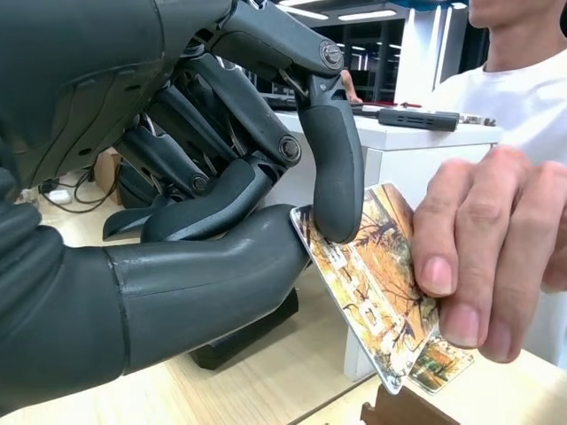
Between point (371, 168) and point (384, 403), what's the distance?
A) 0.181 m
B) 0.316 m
A
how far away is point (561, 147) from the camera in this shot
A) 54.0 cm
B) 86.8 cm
A
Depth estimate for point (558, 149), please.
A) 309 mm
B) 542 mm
B
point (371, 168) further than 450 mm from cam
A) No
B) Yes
A
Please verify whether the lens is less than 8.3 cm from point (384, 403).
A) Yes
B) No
B
